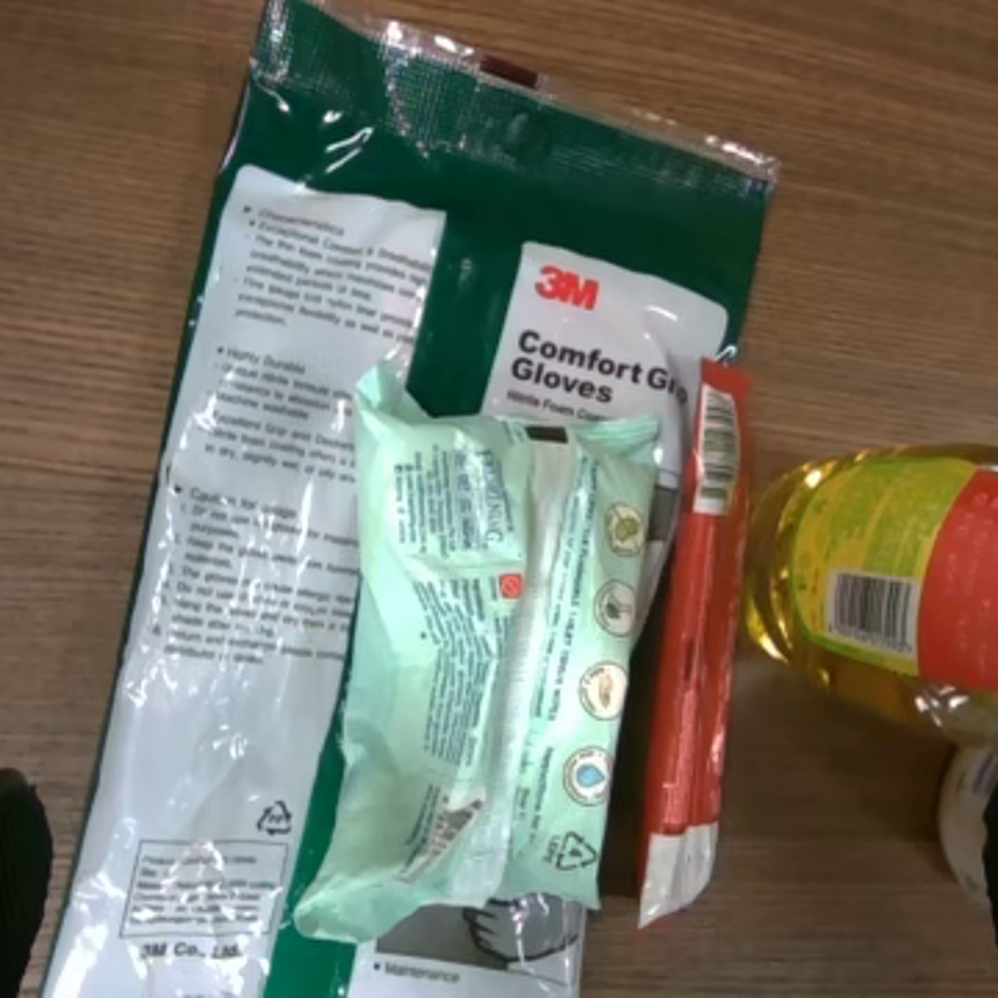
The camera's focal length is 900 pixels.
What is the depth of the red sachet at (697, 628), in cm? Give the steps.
True span: about 14.3 cm
Edges: (672, 910), (722, 361)
Span in pixels = sqrt((722 - 672)^2 + (910 - 361)^2) = 551 px
Depth = focal length * true span / span in pixels = 900 * 14.3 / 551 = 23.4 cm
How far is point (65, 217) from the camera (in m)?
0.212
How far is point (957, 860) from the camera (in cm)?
26.5
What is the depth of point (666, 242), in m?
0.236
